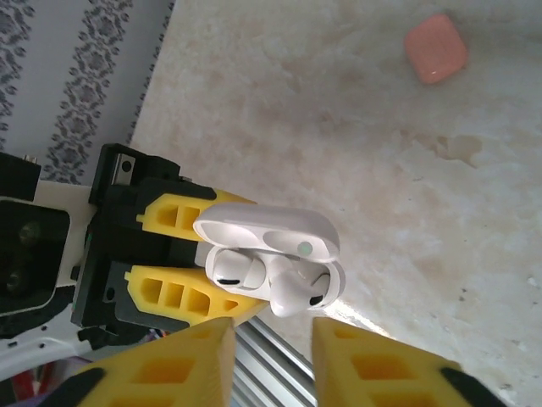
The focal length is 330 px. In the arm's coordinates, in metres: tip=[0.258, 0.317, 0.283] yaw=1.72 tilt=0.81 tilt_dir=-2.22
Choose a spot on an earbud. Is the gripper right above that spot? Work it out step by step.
Earbud: pixel (238, 269)
Going straight down, the gripper lands at: (338, 306)
Gap right in the picture: about -0.035 m
Gap up in the picture: about 0.014 m
Picture right, in the arm's axes = (cos(yaw), sin(yaw)) = (cos(1.72), sin(1.72)) = (-0.149, 0.989)
Picture up, in the arm's axes = (-sin(yaw), cos(yaw)) = (-0.989, -0.149)
Move = gap right * picture right + gap up * picture up = -0.035 * (-0.149, 0.989) + 0.014 * (-0.989, -0.149) = (-0.009, -0.037) m
Goal = tip + move = (0.258, 0.317) + (-0.009, -0.037) = (0.249, 0.280) m
Length of the move = sqrt((-0.009)^2 + (-0.037)^2) = 0.038 m
Lined up (within 0.02 m)? 0.038 >= 0.02, so no
